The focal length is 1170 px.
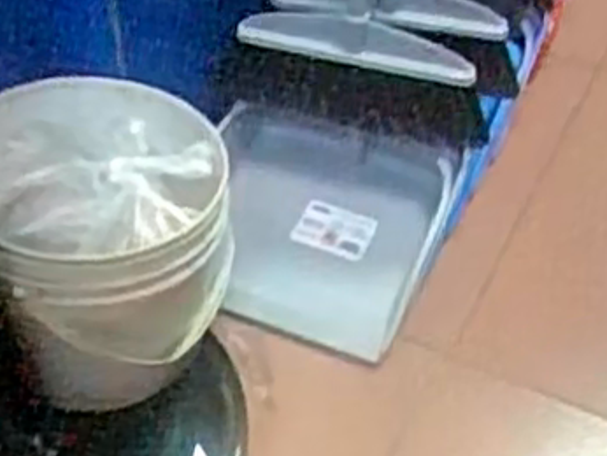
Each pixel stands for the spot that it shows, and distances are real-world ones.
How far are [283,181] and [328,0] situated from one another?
229 mm

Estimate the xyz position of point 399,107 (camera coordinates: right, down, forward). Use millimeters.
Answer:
(98, -123, 1195)

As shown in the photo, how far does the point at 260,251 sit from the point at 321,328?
140mm

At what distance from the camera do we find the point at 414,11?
3.710 feet

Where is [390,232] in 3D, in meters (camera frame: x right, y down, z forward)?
(0.090, 0.005, 1.217)

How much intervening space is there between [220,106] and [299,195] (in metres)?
0.131

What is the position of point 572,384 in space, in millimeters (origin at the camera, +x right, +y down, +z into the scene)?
(276, 161, 1198)

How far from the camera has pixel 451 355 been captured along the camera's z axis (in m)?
1.174

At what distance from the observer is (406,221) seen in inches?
48.96

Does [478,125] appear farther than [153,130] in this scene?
Yes

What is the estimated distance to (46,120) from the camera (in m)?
1.051

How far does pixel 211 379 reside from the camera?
1.204 meters

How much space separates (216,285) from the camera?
103.4 centimetres

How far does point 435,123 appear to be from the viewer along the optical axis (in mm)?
1198

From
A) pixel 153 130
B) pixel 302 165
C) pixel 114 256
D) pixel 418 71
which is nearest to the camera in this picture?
pixel 114 256

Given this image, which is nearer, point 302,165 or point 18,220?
point 18,220

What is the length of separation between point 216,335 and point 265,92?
10.10 inches

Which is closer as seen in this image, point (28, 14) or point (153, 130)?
point (153, 130)

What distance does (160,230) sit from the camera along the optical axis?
3.170ft

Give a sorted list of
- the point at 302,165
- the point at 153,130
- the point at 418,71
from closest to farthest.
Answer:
the point at 153,130, the point at 418,71, the point at 302,165

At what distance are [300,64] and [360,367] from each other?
31.0 centimetres

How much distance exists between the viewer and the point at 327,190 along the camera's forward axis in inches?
50.00

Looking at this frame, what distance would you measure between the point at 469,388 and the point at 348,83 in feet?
1.074
